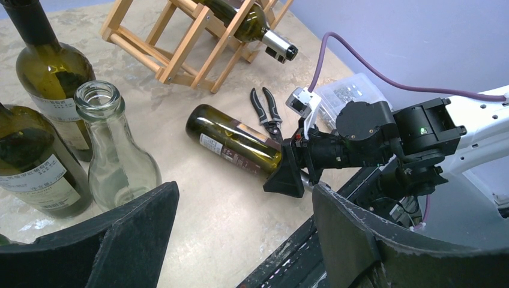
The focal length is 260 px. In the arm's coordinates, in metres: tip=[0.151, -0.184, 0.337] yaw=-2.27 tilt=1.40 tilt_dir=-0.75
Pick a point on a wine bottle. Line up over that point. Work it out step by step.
Wine bottle: pixel (228, 138)
Where the gripper would land: (196, 262)
Gap right in the image: about 0.027 m
Gap up in the image: about 0.198 m
Image right, in the arm's axes = (cos(yaw), sin(yaw)) = (cos(-2.27), sin(-2.27)) = (-0.644, -0.765)
Image up, in the arm's axes = (-sin(yaw), cos(yaw)) = (0.765, -0.644)
Move = gap right * image right + gap up * image up = 0.027 * (-0.644, -0.765) + 0.198 * (0.765, -0.644) = (0.134, -0.148) m
New position = tip + move = (0.151, -0.184) + (0.134, -0.148) = (0.285, -0.332) m
Length of the move = sqrt(0.134^2 + (-0.148)^2) = 0.200 m
Lined up before the move (within 0.02 m)? 0.200 >= 0.02, so no
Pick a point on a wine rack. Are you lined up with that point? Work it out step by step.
Wine rack: pixel (174, 71)
Where the gripper would land: (196, 262)
Gap right in the image: about -0.076 m
Gap up in the image: about 0.238 m
Image right, in the arm's axes = (cos(yaw), sin(yaw)) = (cos(-2.27), sin(-2.27)) = (-0.644, -0.765)
Image up, in the arm's axes = (-sin(yaw), cos(yaw)) = (0.765, -0.644)
Move = gap right * image right + gap up * image up = -0.076 * (-0.644, -0.765) + 0.238 * (0.765, -0.644) = (0.231, -0.095) m
New position = tip + move = (0.151, -0.184) + (0.231, -0.095) = (0.382, -0.279) m
Length of the move = sqrt(0.231^2 + (-0.095)^2) = 0.250 m
Lined up (within 0.02 m)? 0.250 >= 0.02, so no
